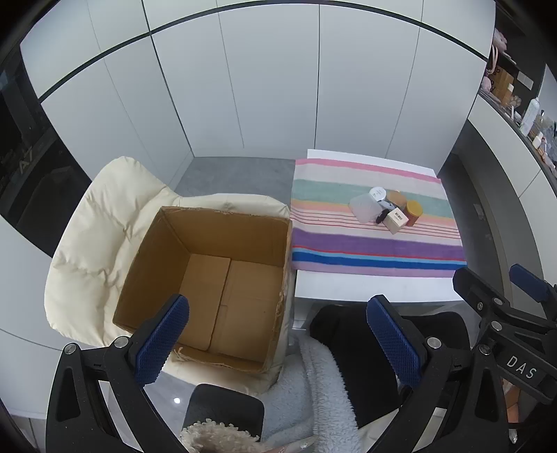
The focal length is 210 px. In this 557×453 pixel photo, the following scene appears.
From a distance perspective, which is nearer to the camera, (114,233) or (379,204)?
(114,233)

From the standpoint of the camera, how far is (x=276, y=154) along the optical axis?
1369mm

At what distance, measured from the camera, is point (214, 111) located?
1.13m

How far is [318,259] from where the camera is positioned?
21.23 inches

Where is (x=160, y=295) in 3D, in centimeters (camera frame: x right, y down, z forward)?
(-29.0, 14.8, 46.3)

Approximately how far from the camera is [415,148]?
41.63 inches

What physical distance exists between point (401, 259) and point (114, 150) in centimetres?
124.2

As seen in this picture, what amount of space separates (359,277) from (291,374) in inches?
11.31

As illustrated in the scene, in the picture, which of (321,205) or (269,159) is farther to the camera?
(269,159)

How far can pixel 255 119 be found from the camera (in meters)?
1.15

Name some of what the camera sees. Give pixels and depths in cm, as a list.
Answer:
- black item partly hidden (383, 215): 55.5 cm
- grey-white pouch (365, 208): 60.2 cm
- cream padded chair (94, 240): 39.4 cm
- white table (348, 289): 49.6 cm
- yellow lid (413, 213): 52.4 cm
- fluffy white garment (320, 383): 31.3 cm

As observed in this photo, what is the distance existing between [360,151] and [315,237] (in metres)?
0.93

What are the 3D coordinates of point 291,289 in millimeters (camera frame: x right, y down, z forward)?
(37, 132, 524)

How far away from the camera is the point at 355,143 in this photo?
3.816 ft

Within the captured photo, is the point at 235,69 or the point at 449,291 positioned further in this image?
the point at 235,69

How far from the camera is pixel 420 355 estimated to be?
0.190ft

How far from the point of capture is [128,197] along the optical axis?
47.5cm

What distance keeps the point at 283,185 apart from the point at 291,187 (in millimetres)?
51
